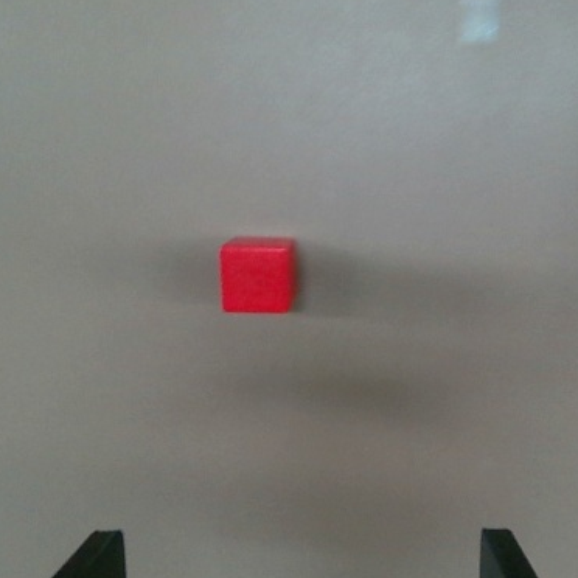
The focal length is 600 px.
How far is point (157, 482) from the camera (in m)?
0.53
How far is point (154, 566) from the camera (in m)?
0.55
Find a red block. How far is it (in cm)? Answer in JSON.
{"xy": [255, 263], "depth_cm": 42.7}
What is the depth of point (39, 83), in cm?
45.0
